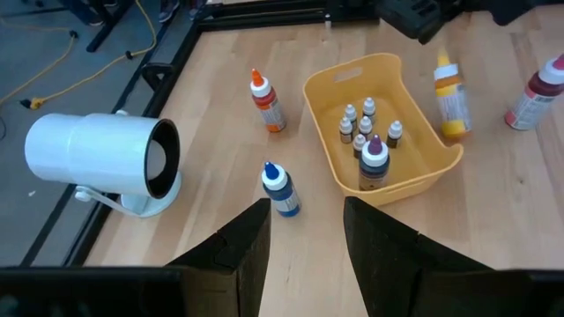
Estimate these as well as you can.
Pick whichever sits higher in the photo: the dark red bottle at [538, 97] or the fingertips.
The dark red bottle at [538, 97]
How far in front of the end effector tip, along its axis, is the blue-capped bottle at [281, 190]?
About 8 inches
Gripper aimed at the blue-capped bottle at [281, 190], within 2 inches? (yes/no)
No
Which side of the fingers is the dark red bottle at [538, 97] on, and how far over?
12 inches right
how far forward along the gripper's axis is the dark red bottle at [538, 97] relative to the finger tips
About 10 inches
